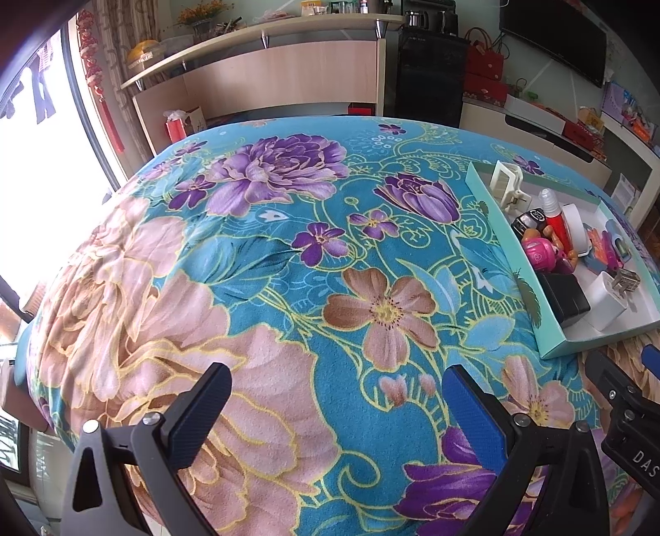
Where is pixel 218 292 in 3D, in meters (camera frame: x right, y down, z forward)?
(-0.087, 0.002, 0.174)

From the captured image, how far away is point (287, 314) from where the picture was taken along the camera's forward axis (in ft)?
0.530

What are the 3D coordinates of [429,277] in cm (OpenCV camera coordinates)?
(7.0, -1.0, 17.7)

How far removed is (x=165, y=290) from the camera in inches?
6.99

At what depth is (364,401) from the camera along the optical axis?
13.0 centimetres

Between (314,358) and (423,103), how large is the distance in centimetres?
131.6

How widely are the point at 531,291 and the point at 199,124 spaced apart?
5.067 feet

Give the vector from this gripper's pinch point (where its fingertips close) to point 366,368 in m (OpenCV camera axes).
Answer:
(0.019, 0.010, 0.011)

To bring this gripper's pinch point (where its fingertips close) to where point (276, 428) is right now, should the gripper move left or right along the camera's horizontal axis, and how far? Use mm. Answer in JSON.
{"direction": "left", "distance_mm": 32}

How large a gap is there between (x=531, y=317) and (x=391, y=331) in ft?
0.371

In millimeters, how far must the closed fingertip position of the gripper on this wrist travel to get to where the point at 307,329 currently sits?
32

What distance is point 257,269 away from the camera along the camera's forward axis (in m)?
0.185

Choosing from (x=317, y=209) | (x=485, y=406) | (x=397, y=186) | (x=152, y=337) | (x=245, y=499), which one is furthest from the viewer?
(x=397, y=186)

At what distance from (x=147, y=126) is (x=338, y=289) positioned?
1.487 metres

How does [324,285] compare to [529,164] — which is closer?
[324,285]

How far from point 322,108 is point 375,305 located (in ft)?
5.294

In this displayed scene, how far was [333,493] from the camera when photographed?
101 mm

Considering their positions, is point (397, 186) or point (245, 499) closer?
point (245, 499)

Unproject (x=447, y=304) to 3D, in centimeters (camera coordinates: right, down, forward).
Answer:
(7.8, 1.0, 16.3)

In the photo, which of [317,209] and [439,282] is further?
[317,209]

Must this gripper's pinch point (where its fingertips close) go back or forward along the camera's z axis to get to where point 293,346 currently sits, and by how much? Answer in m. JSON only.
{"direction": "forward", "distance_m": 0.019}

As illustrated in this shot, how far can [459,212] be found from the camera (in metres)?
0.225

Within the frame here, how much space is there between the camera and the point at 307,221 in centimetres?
21.5

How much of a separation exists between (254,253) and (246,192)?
99 millimetres

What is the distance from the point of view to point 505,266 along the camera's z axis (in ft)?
0.598

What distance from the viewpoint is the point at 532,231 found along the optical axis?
0.530 feet

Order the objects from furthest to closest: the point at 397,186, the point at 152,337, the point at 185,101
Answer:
the point at 185,101 → the point at 397,186 → the point at 152,337
